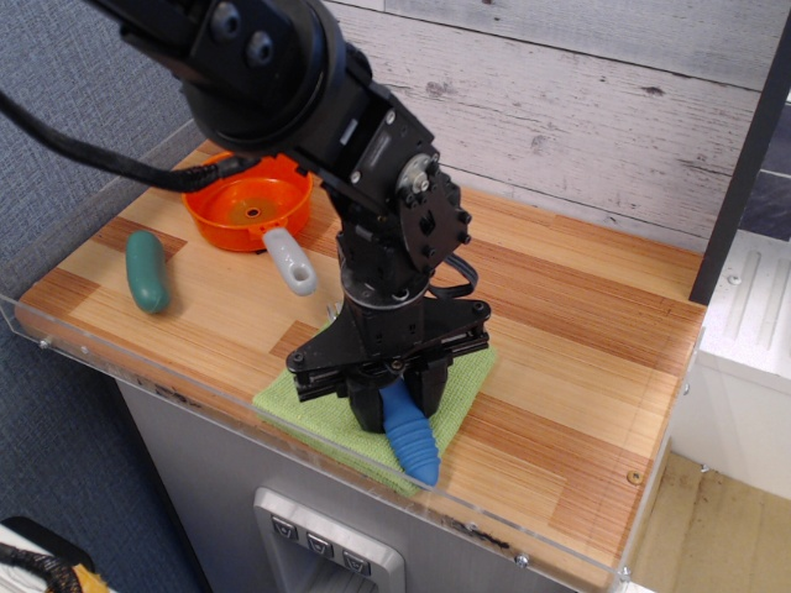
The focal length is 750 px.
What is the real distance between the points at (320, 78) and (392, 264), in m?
0.118
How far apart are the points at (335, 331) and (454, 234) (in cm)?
8.7
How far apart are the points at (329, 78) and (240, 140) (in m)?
0.029
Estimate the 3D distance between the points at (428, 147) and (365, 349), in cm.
12.3
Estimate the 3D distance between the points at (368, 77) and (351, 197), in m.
0.038
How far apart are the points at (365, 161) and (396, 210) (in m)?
0.034
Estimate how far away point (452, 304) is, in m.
0.373
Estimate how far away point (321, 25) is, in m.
0.200
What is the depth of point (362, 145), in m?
0.235
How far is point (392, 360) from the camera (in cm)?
35.6
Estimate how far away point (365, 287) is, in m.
0.323
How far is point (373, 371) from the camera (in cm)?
37.4
